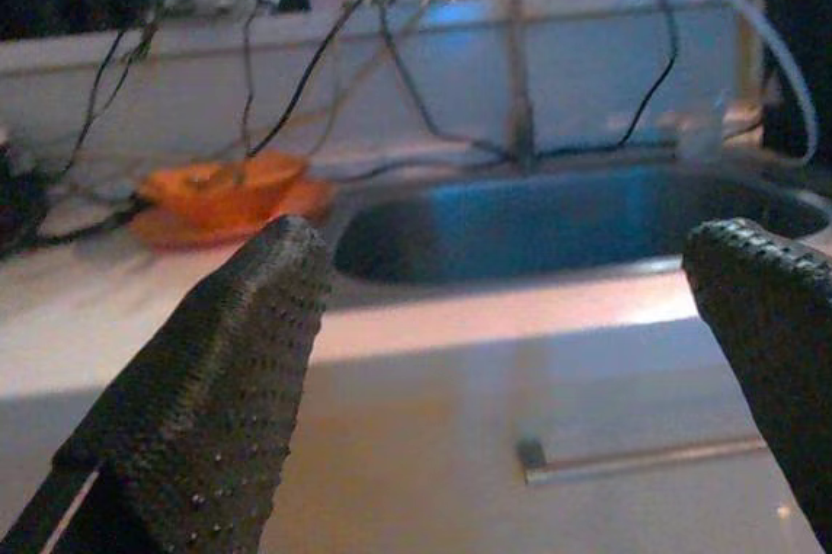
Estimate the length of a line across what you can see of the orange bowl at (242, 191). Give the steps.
Actual span ≈ 14.0 cm
Edge pixels: (157, 204), (296, 183)
Span in pixels = √((296 − 157)² + (204 − 183)²) = 141 px
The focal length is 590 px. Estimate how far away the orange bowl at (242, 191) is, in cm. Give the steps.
Distance = focal length × actual span / span in pixels = 590 × 14.0 / 141 = 58.6 cm
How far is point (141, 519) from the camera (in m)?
0.053
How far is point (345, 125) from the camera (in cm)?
81.0
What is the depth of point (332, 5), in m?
0.796
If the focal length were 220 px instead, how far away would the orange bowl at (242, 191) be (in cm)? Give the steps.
Distance = focal length × actual span / span in pixels = 220 × 14.0 / 141 = 21.8 cm
